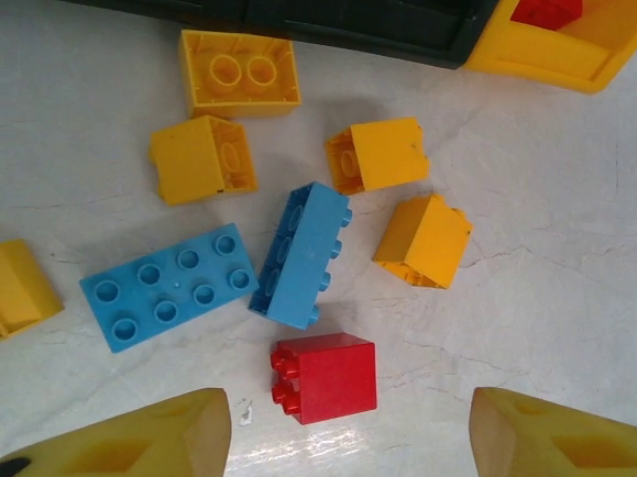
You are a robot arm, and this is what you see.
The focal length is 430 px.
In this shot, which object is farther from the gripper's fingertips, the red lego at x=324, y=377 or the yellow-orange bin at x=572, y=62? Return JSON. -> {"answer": "yellow-orange bin"}
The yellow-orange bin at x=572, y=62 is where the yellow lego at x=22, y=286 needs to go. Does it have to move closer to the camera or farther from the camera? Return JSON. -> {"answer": "farther"}
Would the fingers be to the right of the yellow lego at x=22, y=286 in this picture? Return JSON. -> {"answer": true}
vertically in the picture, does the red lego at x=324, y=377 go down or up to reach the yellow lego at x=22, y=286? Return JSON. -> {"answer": "up"}
